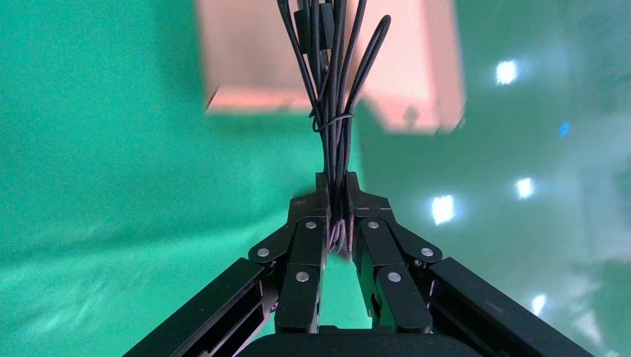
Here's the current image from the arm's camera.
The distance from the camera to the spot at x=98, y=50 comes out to 31.2 centimetres.
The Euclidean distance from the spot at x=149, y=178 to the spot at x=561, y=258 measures 77.3 centimetres.
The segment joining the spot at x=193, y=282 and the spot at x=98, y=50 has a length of 25.0 centimetres.
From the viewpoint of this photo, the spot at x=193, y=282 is 34.2 centimetres away.
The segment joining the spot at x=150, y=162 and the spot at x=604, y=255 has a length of 95.7 centimetres.
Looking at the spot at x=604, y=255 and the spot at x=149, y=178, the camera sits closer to the spot at x=149, y=178.
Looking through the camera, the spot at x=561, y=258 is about 66.5 centimetres away.
